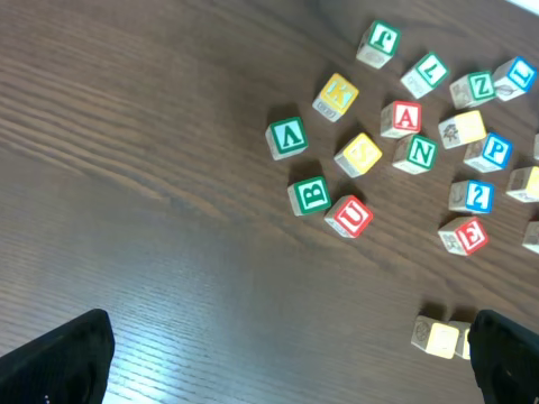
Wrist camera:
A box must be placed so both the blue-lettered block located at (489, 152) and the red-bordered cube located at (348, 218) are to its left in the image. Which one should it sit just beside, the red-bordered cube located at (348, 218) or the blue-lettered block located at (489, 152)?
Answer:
the blue-lettered block
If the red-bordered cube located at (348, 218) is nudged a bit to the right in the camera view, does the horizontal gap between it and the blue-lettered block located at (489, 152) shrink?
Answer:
yes
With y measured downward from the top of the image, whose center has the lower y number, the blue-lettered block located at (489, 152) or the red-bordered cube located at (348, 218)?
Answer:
the blue-lettered block
